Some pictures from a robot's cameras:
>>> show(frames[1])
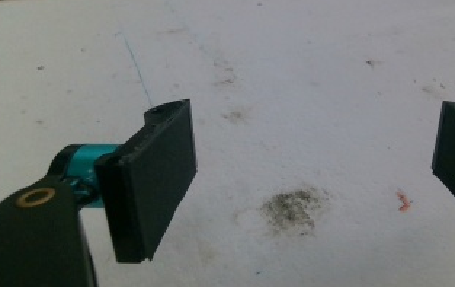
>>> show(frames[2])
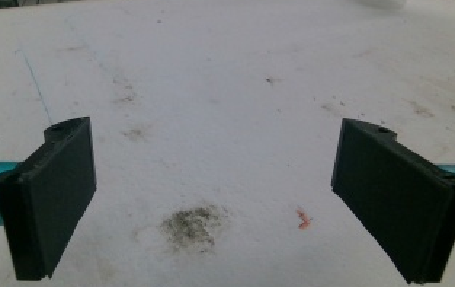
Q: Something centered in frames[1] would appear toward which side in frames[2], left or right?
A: Left
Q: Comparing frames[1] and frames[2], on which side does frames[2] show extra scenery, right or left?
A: Right
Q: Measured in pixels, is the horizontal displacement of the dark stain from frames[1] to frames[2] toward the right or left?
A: Left
